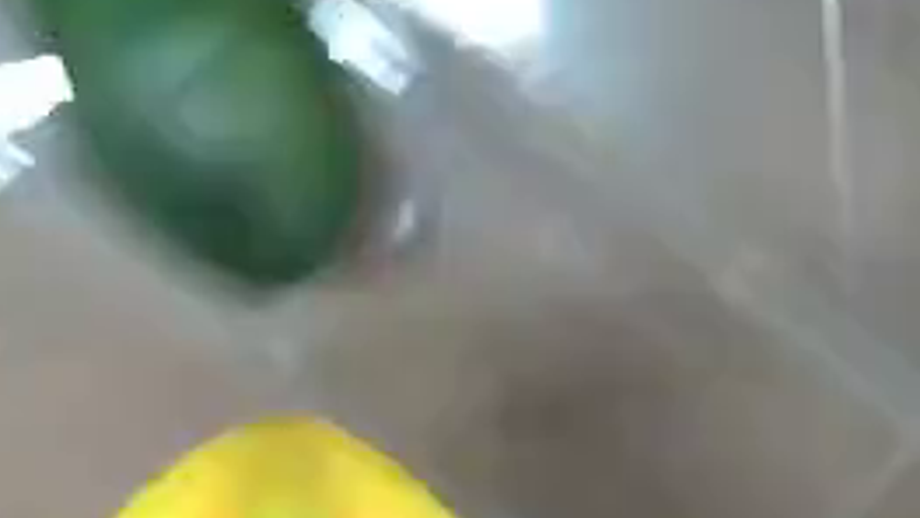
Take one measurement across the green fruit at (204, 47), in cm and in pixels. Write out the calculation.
Actual size ≈ 4.6 cm
Edge pixels: (74, 113), (296, 2)
Apparent size = sqrt((296 - 74)^2 + (113 - 2)^2) = 248 px
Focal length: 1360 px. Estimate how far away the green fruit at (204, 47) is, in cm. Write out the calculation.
Depth = focal length * actual size / apparent size = 1360 * 4.6 / 248 = 25.2 cm
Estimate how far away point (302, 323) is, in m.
0.342
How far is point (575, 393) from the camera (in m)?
0.341
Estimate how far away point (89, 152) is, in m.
0.257
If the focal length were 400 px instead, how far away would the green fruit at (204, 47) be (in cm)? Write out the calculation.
Depth = focal length * actual size / apparent size = 400 * 4.6 / 248 = 7.4 cm
